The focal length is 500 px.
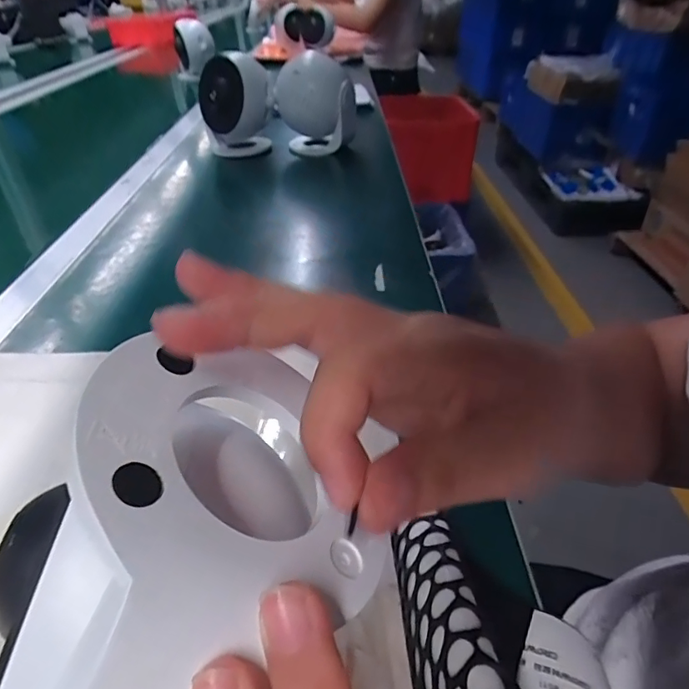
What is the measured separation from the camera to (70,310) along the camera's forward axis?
16.86 inches

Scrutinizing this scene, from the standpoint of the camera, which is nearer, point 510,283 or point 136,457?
point 136,457

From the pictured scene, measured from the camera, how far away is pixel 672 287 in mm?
1769

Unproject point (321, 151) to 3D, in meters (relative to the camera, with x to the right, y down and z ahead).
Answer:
(-0.034, -0.290, 0.758)

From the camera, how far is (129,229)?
1.785 feet

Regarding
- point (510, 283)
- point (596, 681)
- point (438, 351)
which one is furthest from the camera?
point (510, 283)

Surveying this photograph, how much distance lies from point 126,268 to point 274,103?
379mm

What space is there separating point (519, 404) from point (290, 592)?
0.081 metres

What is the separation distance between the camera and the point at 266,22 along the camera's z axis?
2.000 meters

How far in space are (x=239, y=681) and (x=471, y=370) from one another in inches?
3.69

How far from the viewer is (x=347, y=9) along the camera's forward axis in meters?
1.941

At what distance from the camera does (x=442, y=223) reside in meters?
1.655

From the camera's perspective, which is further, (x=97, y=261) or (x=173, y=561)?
(x=97, y=261)

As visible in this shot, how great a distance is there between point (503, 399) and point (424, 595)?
0.078 metres

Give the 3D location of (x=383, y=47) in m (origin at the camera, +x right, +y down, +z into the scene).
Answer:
(0.143, -1.091, 1.856)

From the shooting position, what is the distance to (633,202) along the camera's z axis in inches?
89.49

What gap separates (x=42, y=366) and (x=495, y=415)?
334mm

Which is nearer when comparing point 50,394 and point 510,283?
point 50,394

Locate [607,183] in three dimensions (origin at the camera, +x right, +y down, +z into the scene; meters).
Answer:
(1.239, -0.756, 2.376)

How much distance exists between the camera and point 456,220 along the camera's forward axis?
1659 millimetres

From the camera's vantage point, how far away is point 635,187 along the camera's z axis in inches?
88.92

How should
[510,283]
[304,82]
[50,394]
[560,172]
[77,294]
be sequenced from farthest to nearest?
[560,172]
[510,283]
[304,82]
[77,294]
[50,394]

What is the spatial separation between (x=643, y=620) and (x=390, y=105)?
1832mm
